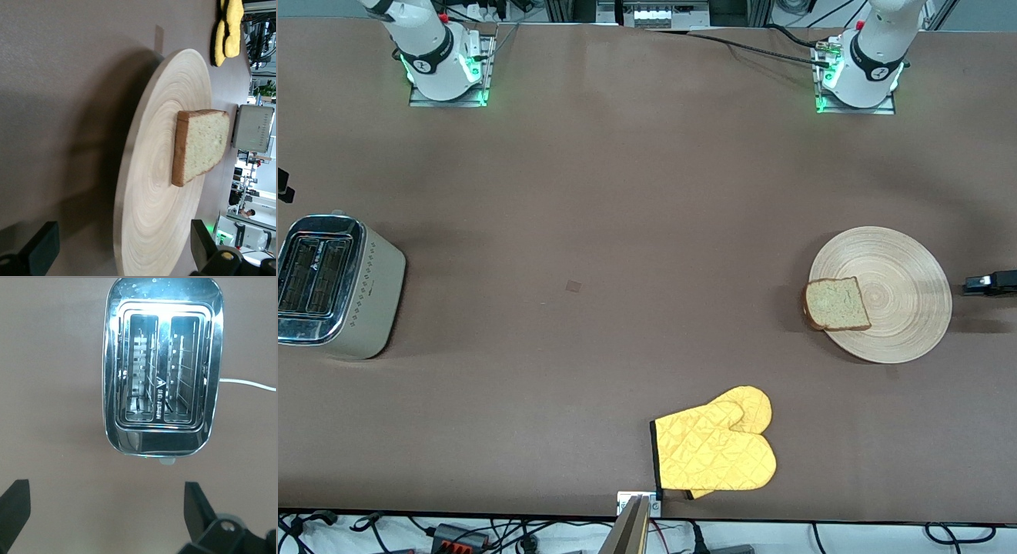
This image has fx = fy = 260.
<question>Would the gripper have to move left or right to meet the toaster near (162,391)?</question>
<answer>right</answer>
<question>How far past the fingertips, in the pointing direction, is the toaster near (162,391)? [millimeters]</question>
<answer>189 mm</answer>
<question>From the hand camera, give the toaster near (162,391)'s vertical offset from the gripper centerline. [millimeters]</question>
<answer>38 mm up</answer>
